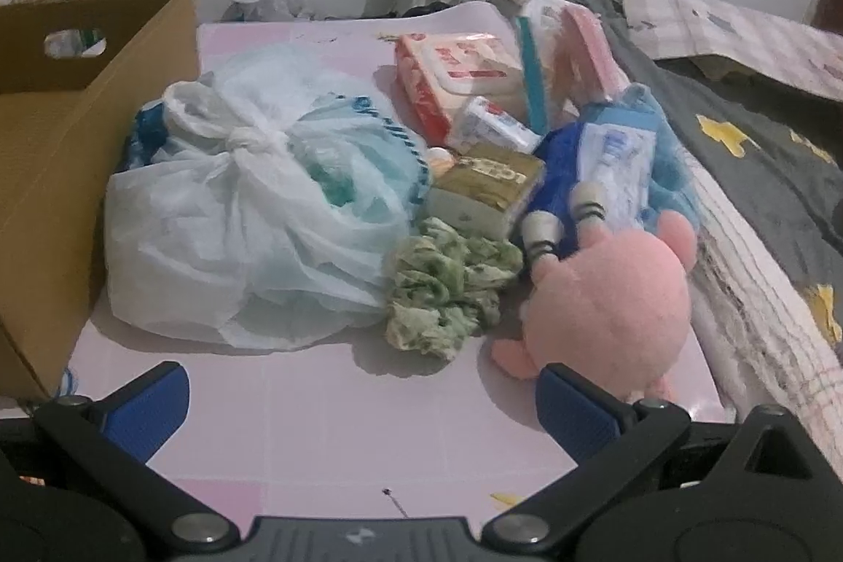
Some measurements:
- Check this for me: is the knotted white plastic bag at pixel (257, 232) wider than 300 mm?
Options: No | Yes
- No
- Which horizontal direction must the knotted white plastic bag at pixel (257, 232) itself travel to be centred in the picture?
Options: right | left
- right
